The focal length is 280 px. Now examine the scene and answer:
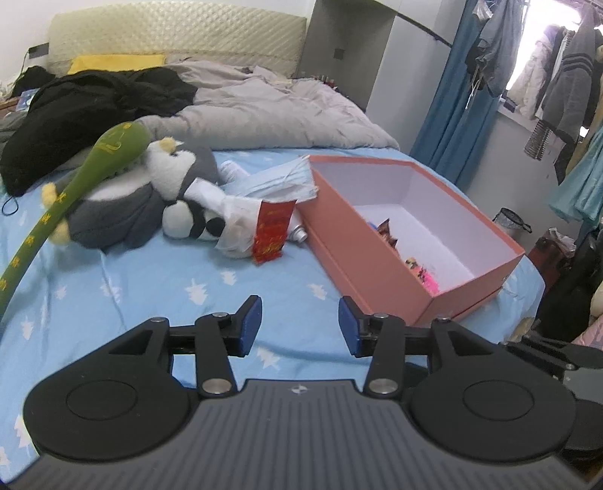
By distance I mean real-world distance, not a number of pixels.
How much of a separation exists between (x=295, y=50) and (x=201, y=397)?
2.19 meters

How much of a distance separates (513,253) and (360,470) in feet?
1.72

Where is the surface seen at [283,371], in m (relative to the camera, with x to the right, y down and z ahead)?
(-0.019, 0.146, 0.283)

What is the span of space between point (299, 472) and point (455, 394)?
40 millimetres

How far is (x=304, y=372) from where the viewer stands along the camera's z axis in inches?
11.31

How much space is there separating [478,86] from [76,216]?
221.4cm

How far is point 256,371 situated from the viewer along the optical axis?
276 mm

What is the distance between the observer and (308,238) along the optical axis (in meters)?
0.47

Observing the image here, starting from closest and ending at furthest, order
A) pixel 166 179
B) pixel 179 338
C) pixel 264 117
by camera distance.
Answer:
pixel 179 338 → pixel 166 179 → pixel 264 117

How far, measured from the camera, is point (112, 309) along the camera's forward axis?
0.28 meters

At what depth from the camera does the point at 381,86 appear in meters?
1.79

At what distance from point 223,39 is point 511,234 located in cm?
247.0

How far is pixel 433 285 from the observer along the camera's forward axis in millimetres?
431

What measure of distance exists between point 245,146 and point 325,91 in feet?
2.41

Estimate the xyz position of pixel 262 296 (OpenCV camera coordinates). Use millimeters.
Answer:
(-50, 80, 367)

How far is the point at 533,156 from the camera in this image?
1.19 meters

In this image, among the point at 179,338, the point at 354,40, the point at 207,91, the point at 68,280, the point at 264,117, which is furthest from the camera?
the point at 354,40

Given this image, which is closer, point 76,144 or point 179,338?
point 179,338

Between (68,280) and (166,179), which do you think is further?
(166,179)

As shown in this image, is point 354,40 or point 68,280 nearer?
point 68,280

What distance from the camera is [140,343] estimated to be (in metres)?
0.08

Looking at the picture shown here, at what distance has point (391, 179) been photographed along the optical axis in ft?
2.00

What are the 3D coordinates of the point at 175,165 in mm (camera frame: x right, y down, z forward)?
(-199, -113, 406)
